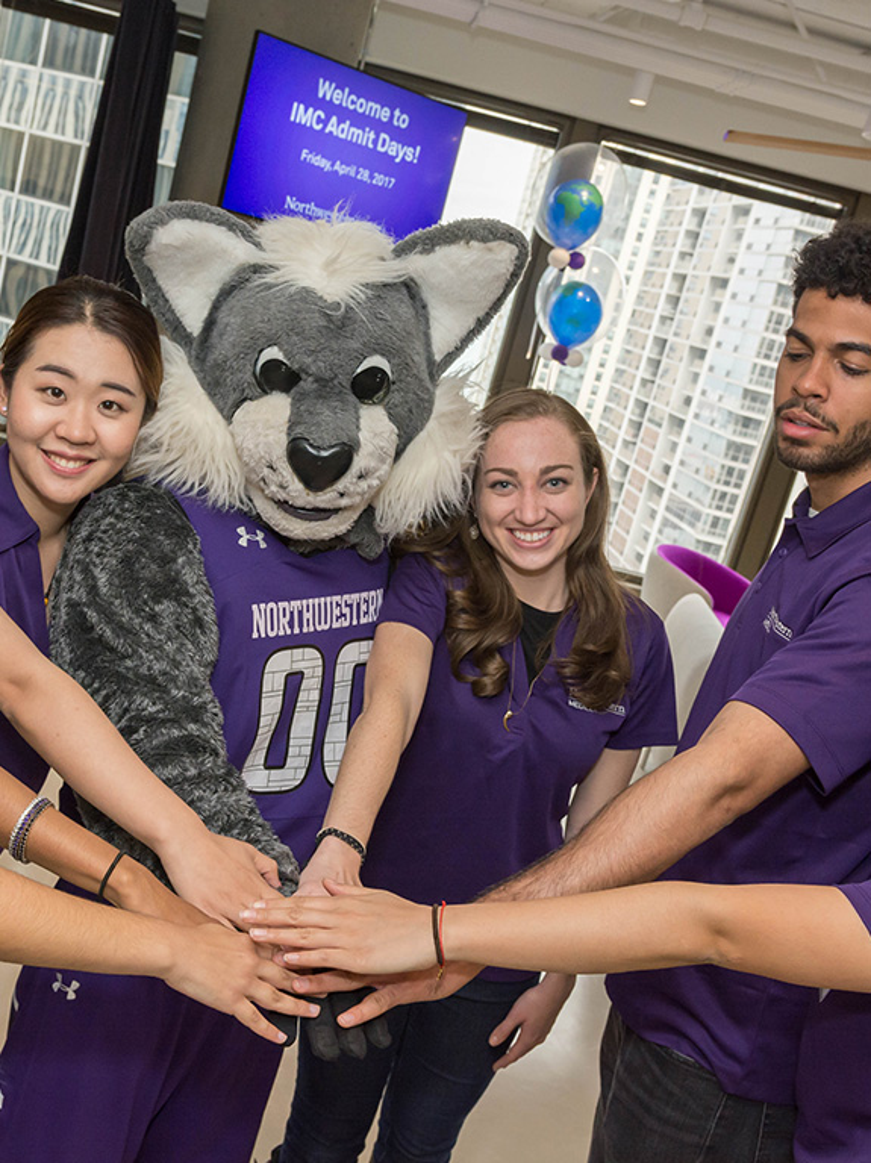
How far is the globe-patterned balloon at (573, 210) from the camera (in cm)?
522.7
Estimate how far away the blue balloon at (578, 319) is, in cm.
543.4
